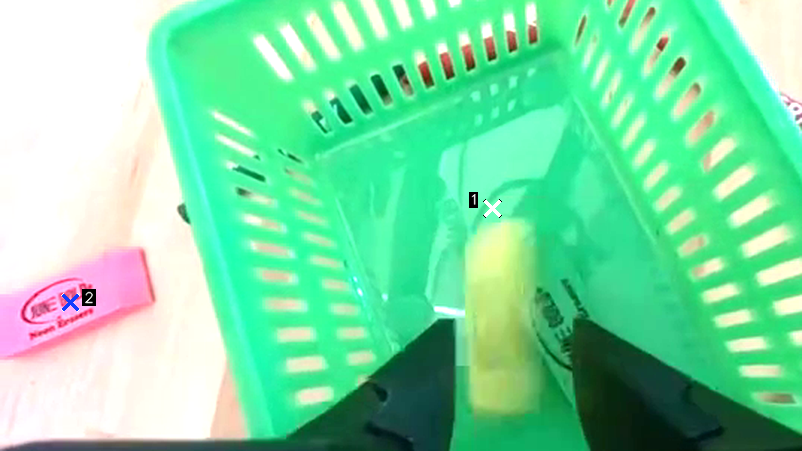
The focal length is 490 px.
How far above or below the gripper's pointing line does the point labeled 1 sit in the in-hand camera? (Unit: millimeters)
18 mm up.
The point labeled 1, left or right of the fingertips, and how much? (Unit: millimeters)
It's 4 mm to the left.
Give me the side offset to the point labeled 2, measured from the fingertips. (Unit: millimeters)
Best guess: 139 mm to the left.
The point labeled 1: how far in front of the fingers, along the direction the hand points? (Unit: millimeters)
47 mm.
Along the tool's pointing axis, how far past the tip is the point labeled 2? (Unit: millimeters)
About 42 mm.
